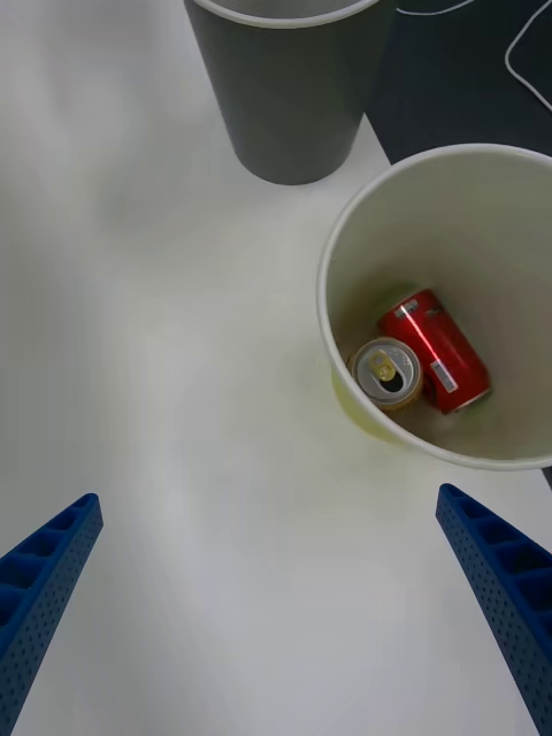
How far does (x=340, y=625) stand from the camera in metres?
0.45

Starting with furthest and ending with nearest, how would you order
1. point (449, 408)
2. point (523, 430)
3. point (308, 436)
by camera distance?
point (308, 436) > point (449, 408) > point (523, 430)

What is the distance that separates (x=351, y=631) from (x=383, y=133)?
0.57 m

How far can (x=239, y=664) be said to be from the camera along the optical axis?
442mm

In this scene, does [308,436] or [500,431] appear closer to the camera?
[500,431]

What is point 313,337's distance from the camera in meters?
0.51

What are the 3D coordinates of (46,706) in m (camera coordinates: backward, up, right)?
(-0.435, -0.327, -0.219)

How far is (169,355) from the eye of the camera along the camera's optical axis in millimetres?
515

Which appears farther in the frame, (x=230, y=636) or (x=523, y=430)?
(x=230, y=636)

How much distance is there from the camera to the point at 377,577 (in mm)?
454

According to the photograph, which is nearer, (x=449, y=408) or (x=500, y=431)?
(x=500, y=431)

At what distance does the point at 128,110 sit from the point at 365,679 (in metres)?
0.72

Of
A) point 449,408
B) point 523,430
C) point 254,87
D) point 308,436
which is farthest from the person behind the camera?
point 308,436

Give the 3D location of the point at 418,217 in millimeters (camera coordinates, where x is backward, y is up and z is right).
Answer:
(-348, 119, 113)

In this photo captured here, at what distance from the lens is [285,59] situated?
0.35m

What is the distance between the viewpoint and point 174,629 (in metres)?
0.45

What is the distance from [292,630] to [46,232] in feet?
1.76

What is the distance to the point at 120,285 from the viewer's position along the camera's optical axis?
0.54 meters

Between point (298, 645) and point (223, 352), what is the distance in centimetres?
31.2

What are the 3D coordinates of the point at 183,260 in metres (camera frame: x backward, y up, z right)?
(-0.541, 0.133, -0.105)

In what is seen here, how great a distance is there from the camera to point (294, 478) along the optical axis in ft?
1.57

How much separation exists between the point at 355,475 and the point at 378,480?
2.4 centimetres

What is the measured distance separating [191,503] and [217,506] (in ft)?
0.09
